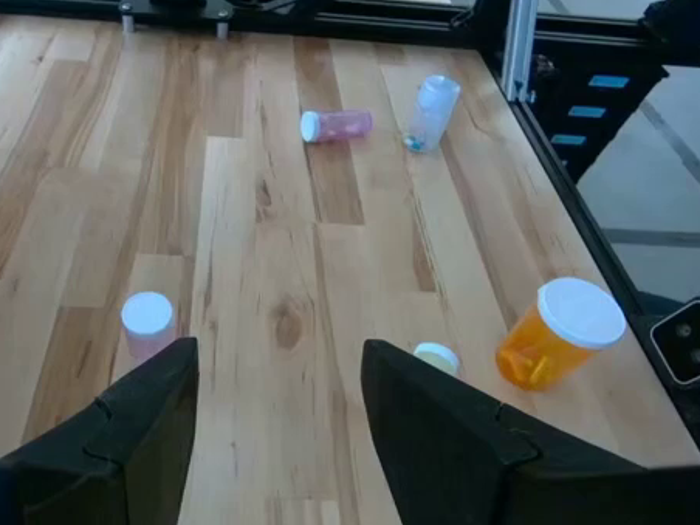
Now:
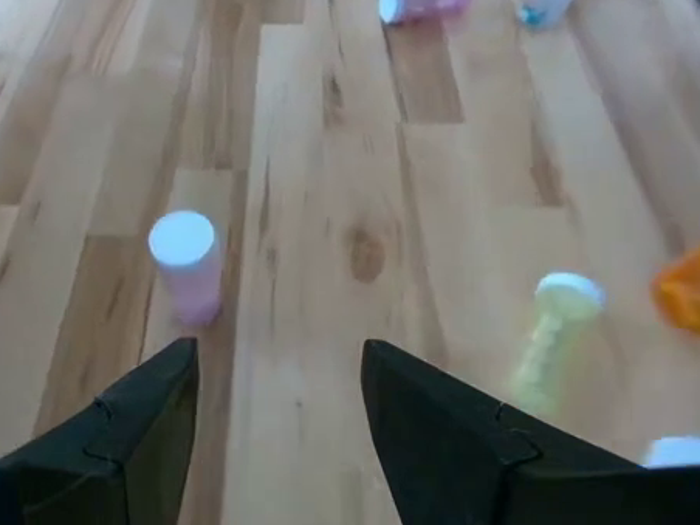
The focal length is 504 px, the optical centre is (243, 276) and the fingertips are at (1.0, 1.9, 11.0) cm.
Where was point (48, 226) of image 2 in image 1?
[26, 298]
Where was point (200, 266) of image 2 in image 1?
[162, 333]
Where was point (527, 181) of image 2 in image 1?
[409, 272]
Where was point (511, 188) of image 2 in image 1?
[397, 276]
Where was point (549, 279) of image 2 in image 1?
[420, 347]
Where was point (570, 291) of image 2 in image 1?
[435, 357]
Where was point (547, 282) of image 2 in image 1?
[419, 350]
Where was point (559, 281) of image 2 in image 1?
[428, 349]
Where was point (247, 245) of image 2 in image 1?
[193, 317]
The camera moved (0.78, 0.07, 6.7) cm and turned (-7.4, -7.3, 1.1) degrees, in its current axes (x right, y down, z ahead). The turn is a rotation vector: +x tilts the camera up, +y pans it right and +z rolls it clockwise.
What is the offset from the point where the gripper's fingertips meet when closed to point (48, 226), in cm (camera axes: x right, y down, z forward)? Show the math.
In image 1: (26, 298)
Lens distortion: small
With the camera's turn undone = (26, 298) rotated by (7.4, 7.3, -1.1) degrees = (98, 237)
Shift in x = 98 - 48 = 50 px
Pixels from centre = 98 - 243 = -145 px
Depth = (focal length * move right - pixels from centre * move ahead) / shift = (504 * 0.78 - (-145) * 6.7) / 50 = (393.12 - (-971.5)) / 50 = 1364.62 / 50 = 27.3 cm
Right of the camera = (x - centre x) * depth / focal length = (48 - 243) * 27.3 / 504 = -10.6 cm
Down from the camera = (y - centre y) * depth / focal length = (226 - 276) * 27.3 / 504 = -2.7 cm
From the fingertips = (right, down, depth) - fingertips = (-10.6, -2.7, 27.3) - (1.0, 1.9, 11.0) = (-11.6, -4.6, 16.3) cm
Would the fingertips close on that exact spot? no
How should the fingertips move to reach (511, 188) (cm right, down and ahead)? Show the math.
In image 1: (397, 276)
Lens distortion: small, but the point shifts too little to triangulate reliably
Estimated depth ~ 28.0 cm
Right of the camera ~ 15.1 cm
Down from the camera ~ -5.0 cm
From the fingertips = (right, down, depth) - fingertips = (15.1, -5.0, 28.0) - (1.0, 1.9, 11.0) = (14.1, -6.9, 17.0) cm
Would the fingertips close on that exact spot? no
